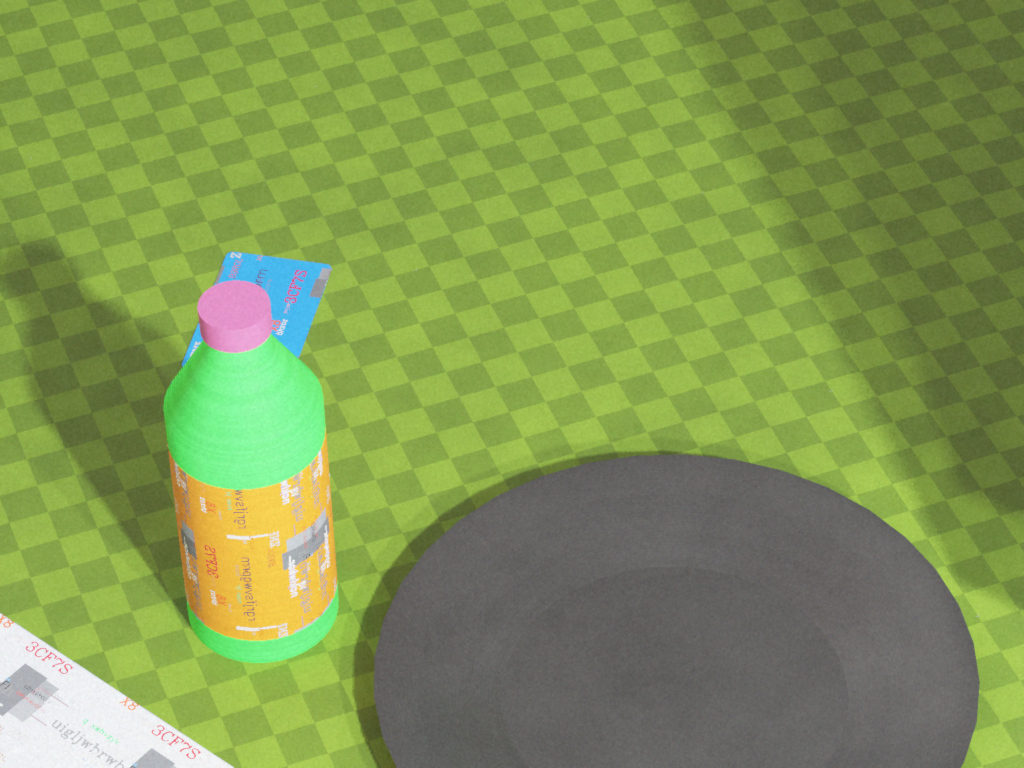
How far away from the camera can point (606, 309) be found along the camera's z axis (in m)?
1.684

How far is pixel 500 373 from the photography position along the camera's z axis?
1652 millimetres

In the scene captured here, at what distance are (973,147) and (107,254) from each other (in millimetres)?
446

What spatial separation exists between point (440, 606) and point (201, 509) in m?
0.127

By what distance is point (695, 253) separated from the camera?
5.616 ft

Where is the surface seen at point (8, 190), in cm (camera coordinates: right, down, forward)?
(-25.7, -9.9, 175.4)

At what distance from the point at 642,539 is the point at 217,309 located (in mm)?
253

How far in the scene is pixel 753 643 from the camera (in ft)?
4.991

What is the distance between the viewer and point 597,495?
5.156 feet

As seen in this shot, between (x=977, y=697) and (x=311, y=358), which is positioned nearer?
(x=977, y=697)

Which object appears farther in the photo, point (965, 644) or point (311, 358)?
point (311, 358)

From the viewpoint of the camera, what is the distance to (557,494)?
61.81 inches

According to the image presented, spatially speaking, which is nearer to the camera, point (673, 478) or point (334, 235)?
point (673, 478)

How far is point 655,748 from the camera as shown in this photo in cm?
147.9

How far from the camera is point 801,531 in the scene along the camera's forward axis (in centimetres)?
155.7

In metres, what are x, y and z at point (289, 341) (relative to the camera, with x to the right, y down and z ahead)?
(-0.108, -0.021, 1.670)

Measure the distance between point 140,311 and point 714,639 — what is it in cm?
35.1
